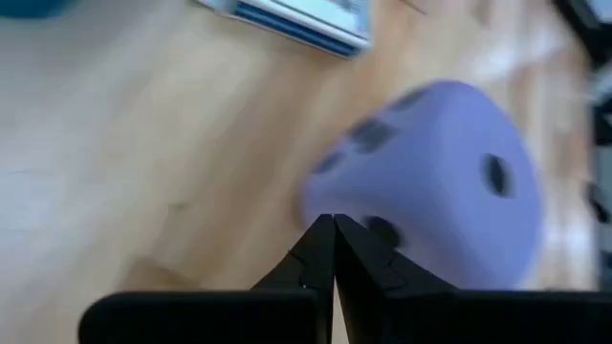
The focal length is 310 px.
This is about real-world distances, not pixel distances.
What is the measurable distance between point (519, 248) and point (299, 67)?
0.143 m

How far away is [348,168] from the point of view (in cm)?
11.7

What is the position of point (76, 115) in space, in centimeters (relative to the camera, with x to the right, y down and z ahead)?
(-9.1, -2.4, 12.1)

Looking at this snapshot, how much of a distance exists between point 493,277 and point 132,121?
0.150 metres

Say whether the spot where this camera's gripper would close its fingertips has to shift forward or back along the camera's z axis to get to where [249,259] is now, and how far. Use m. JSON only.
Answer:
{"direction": "forward", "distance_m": 0.034}

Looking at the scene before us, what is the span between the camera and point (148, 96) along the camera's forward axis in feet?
0.449

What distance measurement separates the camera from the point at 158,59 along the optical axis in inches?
5.62

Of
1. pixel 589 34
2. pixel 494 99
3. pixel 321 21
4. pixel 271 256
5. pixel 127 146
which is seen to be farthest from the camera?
pixel 589 34

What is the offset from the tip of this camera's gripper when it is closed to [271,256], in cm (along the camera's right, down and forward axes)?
(-2.8, 2.0, 4.0)

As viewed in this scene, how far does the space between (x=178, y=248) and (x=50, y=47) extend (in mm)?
95

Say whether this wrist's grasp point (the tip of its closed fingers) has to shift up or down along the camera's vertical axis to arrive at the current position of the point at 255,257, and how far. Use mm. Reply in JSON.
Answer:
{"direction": "down", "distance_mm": 20}

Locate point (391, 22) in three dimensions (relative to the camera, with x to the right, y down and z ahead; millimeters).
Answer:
(66, -121, 244)

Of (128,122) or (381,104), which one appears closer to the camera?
(128,122)

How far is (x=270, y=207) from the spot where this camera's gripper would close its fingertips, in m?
0.054

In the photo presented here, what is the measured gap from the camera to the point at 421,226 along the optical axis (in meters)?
0.101

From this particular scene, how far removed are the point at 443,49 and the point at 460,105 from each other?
19.3cm

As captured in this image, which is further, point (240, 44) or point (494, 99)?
point (494, 99)

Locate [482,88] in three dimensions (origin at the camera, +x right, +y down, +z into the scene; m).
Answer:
(0.168, -0.084, 0.296)

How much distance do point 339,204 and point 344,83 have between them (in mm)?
110

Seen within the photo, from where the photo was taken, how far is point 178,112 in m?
0.142

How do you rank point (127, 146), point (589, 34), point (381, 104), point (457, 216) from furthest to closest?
point (589, 34) > point (381, 104) > point (127, 146) > point (457, 216)

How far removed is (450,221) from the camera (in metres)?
0.098

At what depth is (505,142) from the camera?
0.125 meters

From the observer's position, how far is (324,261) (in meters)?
0.070

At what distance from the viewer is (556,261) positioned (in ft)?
0.962

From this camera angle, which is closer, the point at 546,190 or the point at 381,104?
the point at 381,104

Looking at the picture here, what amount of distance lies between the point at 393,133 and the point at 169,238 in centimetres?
9.9
